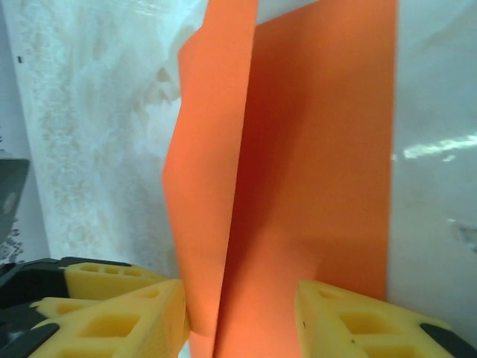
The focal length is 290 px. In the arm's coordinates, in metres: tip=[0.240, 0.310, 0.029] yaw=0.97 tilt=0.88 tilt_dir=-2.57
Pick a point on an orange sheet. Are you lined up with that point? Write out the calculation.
Orange sheet: pixel (310, 218)
Going straight down, the gripper lands at: (283, 272)
Offset right in the picture: about 0.011 m
Offset up in the picture: about 0.022 m
Picture right, in the arm's axes = (cos(yaw), sin(yaw)) = (cos(0.97), sin(0.97)) = (0.565, 0.825)
Picture up, in the arm's axes = (-sin(yaw), cos(yaw)) = (-0.825, 0.565)
Move = offset right * picture right + offset up * picture up = 0.011 * (0.565, 0.825) + 0.022 * (-0.825, 0.565) = (-0.012, 0.022) m
Goal = tip + move = (0.240, 0.310) + (-0.012, 0.022) = (0.228, 0.332) m
Distance to move = sqrt((-0.012)^2 + 0.022^2) = 0.025 m
Lined up (within 0.02 m)? 0.025 >= 0.02, so no
